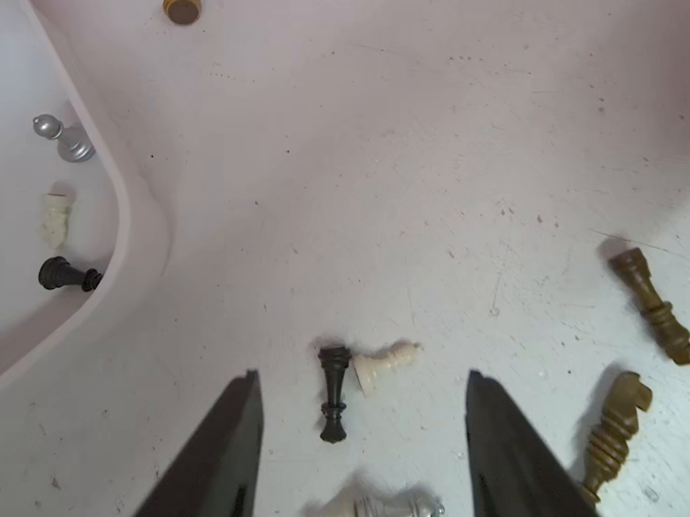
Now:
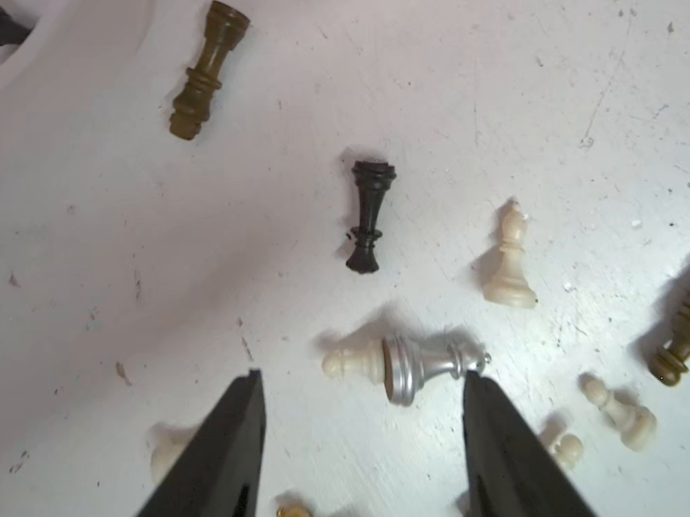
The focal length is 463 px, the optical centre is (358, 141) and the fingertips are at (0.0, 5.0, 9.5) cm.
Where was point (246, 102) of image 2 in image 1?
[240, 309]
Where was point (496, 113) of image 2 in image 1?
[424, 297]
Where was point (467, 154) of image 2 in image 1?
[407, 331]
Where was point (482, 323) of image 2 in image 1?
[436, 478]
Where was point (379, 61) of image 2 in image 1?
[336, 266]
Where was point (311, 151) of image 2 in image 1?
[290, 342]
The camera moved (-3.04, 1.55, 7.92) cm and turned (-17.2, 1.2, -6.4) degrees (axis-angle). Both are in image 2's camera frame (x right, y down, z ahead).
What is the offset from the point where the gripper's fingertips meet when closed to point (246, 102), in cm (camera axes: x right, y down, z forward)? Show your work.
Match in image 1: (240, 309)
Lens distortion: small, but non-square pixels can throw off triangulation
Depth by eye ≈ 20.0 cm
Right of the camera = (x − centre x) × depth ÷ focal length = (246 − 358) × 20.0 ÷ 463 = -4.8 cm
Down from the camera = (y − centre y) × depth ÷ focal length = (102 − 141) × 20.0 ÷ 463 = -1.7 cm
Offset = (right, down, depth) − fingertips = (-4.8, -1.7, 20.0) − (0.0, 5.0, 9.5) = (-4.8, -6.7, 10.5) cm
Would closing now pinch that exact spot? no
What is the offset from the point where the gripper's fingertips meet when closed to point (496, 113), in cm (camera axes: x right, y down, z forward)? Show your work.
Match in image 1: (424, 297)
Lens distortion: small
With the camera's turn undone = (424, 297) rotated by (17.2, -1.2, 6.4) degrees = (402, 158)
Parallax in x = 402 − 496 = -94 px
Pixels from centre = 402 − 358 = 44 px
Depth = (focal length × move right − pixels from centre × move ahead) ÷ parallax = (463 × (-3.04) − 44 × 7.92) ÷ (-94) = (-1407.52 − 348.48) ÷ (-94) = -1756 ÷ (-94) = 18.7 cm
Right of the camera = (x − centre x) × depth ÷ focal length = (496 − 358) × 18.7 ÷ 463 = 5.6 cm
Down from the camera = (y − centre y) × depth ÷ focal length = (113 − 141) × 18.7 ÷ 463 = -1.1 cm
Offset = (right, down, depth) − fingertips = (5.6, -1.1, 18.7) − (0.0, 5.0, 9.5) = (5.6, -6.1, 9.2) cm
Would closing now pinch that exact spot? no
